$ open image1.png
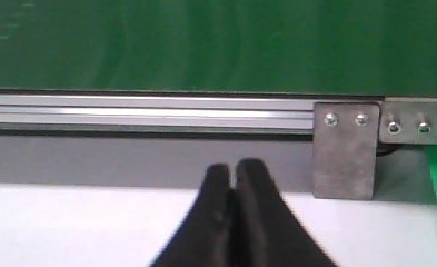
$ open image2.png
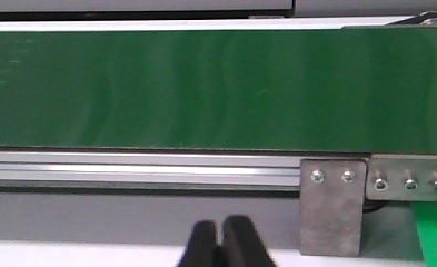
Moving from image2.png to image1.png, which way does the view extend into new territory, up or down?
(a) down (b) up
a
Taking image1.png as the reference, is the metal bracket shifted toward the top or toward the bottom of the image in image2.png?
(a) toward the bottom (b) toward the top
a
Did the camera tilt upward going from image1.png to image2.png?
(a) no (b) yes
b
